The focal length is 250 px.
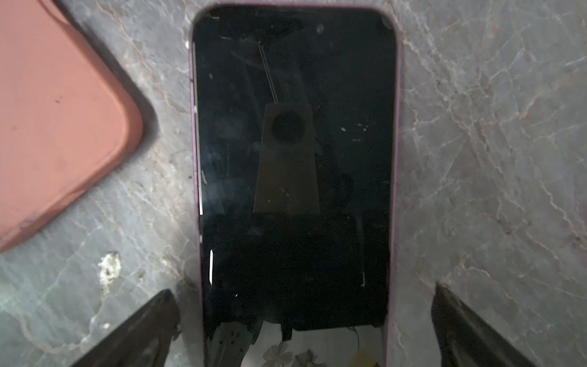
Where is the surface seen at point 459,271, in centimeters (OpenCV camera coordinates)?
(7.1, 3.5, 11.1)

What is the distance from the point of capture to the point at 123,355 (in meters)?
0.071

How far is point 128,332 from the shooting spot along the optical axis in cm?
7.3

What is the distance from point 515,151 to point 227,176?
0.385 ft

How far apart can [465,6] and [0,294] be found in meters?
0.202

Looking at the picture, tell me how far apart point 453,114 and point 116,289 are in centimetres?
14.6

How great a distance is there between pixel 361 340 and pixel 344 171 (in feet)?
0.220

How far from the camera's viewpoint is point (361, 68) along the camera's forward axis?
9.1cm

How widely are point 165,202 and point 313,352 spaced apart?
3.21 inches

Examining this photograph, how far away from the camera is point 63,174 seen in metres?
0.094

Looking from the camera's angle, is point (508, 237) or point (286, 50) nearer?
point (286, 50)

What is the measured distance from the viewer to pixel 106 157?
8.7 cm

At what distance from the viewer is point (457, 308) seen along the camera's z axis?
8.1cm

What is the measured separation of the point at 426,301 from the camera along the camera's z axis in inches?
4.41

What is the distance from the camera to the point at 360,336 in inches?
4.39

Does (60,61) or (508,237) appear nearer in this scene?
(60,61)

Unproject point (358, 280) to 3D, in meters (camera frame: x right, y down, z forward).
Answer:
(0.027, 0.036, 0.107)

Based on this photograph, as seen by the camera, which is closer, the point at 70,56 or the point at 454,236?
the point at 70,56

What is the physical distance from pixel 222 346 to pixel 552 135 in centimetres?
15.8

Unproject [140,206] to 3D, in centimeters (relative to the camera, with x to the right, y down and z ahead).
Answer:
(-5.7, 0.8, 9.9)

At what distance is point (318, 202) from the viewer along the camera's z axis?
0.100 meters
